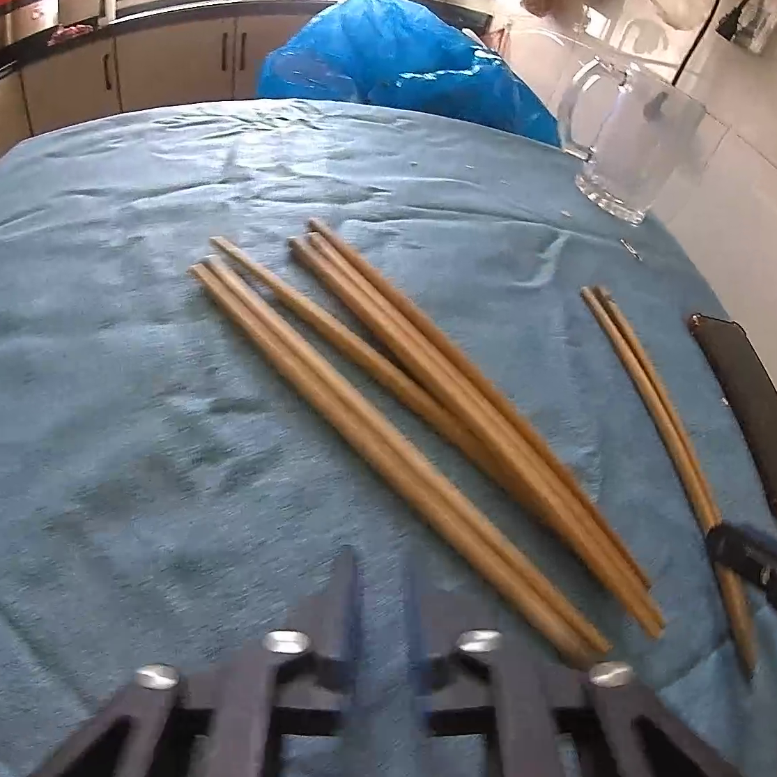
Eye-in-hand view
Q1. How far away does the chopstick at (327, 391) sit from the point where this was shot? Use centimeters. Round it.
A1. 15

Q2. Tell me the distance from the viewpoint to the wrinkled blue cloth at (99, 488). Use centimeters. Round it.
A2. 12

